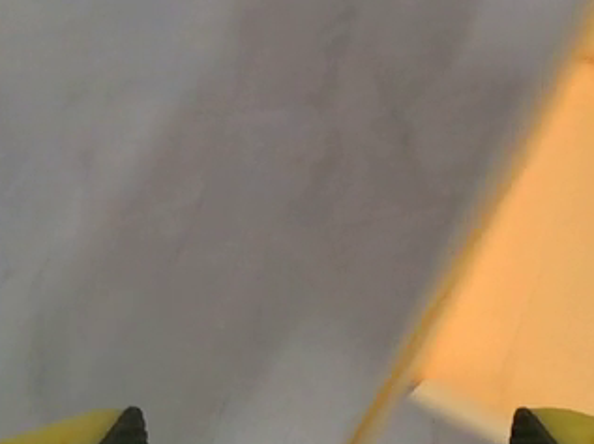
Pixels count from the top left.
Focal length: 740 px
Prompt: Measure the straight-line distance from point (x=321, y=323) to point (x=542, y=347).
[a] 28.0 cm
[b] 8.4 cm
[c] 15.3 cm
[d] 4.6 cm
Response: [b]

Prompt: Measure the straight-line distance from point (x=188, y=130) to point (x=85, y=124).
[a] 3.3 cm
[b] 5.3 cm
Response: [b]

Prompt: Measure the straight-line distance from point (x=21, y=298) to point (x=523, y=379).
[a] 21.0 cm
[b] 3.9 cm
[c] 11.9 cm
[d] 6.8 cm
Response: [a]

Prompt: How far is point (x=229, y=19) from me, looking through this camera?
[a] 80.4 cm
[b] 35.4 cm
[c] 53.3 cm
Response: [b]

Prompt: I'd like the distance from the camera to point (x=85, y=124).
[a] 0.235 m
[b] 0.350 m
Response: [b]

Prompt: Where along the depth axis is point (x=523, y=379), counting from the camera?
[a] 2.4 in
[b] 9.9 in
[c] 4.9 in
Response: [b]

